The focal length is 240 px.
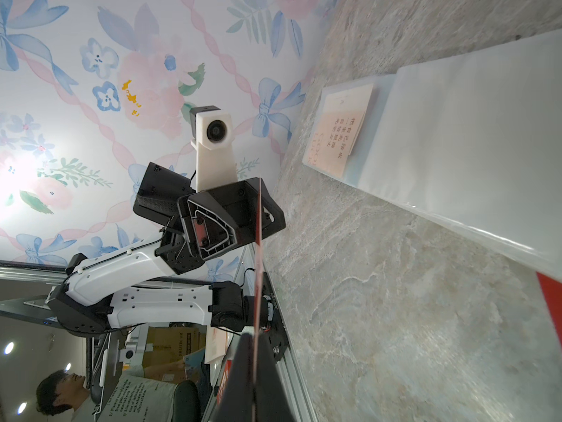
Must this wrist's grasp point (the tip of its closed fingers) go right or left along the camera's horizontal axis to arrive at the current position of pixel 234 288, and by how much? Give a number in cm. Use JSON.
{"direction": "left", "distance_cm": 10.2}

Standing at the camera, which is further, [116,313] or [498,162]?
[116,313]

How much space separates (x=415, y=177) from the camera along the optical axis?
0.270 meters

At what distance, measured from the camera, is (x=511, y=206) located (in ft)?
0.656

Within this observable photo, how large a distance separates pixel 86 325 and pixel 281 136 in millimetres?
609

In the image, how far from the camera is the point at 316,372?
387 millimetres

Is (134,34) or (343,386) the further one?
(134,34)

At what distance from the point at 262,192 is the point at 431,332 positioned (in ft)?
0.687

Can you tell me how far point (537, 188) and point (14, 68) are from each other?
33.79 inches

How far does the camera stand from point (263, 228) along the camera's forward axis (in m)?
0.247

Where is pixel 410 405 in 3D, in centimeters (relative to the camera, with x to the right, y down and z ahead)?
(12.8, 18.3, 25.1)

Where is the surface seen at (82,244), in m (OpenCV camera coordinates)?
(-0.606, 0.096, 0.661)

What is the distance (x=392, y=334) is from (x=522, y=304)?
0.123 metres

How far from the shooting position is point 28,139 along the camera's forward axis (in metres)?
0.513

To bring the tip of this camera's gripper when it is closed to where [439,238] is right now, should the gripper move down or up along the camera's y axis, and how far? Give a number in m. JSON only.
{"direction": "up", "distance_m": 0.025}

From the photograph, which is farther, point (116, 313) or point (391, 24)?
point (116, 313)

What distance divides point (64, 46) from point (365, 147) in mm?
651

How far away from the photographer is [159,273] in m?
0.360

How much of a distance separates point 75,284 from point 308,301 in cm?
39.6

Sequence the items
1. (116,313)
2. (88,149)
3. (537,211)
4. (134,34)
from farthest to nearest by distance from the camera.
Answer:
(88,149), (134,34), (116,313), (537,211)

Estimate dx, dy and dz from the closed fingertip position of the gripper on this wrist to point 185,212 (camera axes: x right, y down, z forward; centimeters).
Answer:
(-9.4, -4.9, 14.6)

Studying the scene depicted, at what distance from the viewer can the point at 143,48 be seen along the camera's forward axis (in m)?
0.511

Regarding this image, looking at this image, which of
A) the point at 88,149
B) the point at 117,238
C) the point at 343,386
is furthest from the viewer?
the point at 117,238

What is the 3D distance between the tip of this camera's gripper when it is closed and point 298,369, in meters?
0.403

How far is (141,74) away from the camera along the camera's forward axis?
0.530 metres

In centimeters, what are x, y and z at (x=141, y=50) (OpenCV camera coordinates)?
(-32.2, -34.4, 51.1)

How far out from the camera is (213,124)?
0.227 metres
